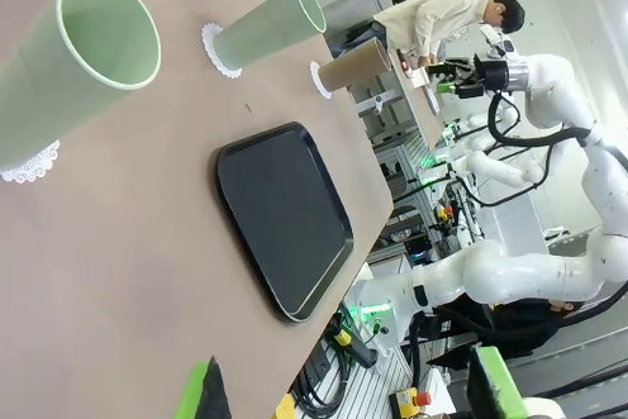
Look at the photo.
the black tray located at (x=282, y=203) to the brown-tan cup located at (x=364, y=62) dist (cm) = 47
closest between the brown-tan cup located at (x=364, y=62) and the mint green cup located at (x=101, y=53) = mint green cup
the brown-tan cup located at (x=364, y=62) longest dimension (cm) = 16
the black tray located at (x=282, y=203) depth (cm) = 68
